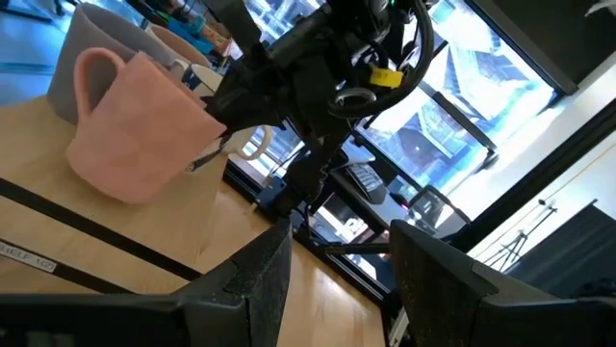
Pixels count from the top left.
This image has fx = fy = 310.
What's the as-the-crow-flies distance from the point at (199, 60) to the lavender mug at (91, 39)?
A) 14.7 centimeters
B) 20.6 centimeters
B

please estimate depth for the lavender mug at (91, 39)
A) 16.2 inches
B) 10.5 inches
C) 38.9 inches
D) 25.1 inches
B

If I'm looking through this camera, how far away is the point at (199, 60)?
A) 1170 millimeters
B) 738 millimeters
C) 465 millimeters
C

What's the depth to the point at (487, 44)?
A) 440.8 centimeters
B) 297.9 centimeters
B

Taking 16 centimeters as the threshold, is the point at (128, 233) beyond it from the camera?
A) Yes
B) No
A

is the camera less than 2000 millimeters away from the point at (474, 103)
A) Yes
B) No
B

